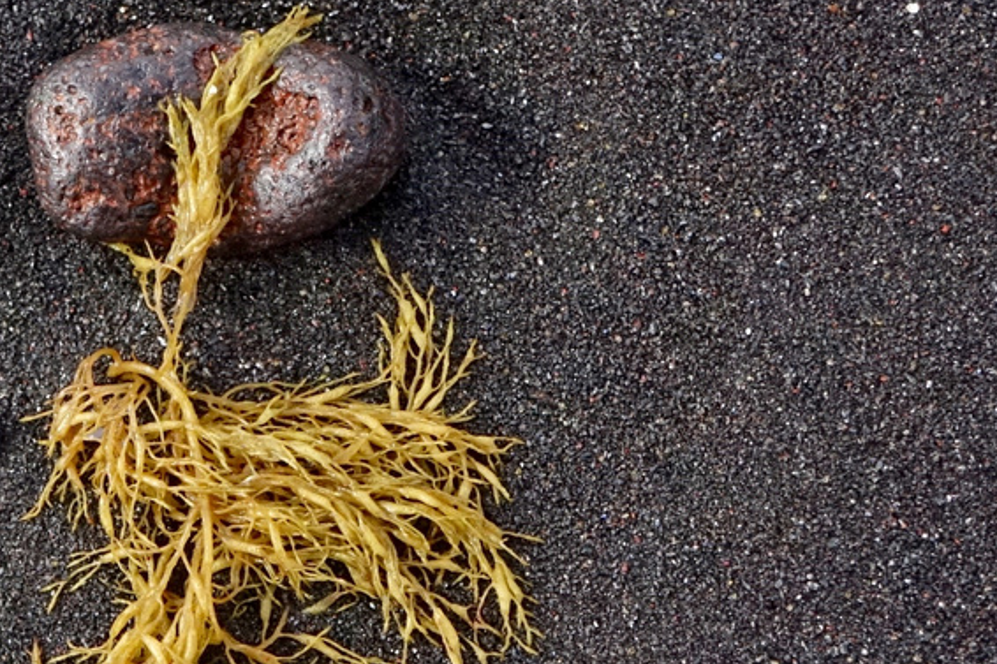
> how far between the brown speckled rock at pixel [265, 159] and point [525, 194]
Around 2.0 inches
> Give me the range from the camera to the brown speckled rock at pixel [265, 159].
Around 13.1 inches
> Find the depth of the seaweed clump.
Around 13.5 inches
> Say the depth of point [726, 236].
Around 13.6 inches
